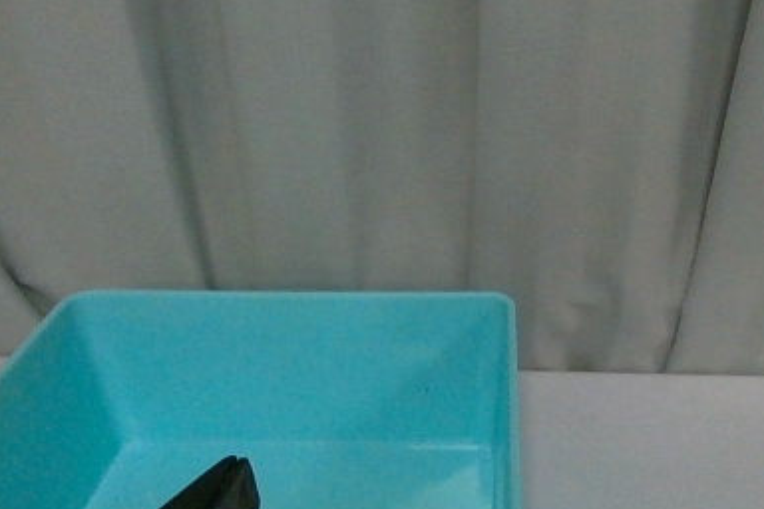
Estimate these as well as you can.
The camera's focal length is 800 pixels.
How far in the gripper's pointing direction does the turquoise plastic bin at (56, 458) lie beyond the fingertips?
Around 22.9 centimetres forward.

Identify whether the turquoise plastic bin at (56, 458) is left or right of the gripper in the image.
For the turquoise plastic bin at (56, 458), it's left.

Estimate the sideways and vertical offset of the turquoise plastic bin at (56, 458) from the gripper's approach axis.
It's 22.9 centimetres left and 20.3 centimetres down.

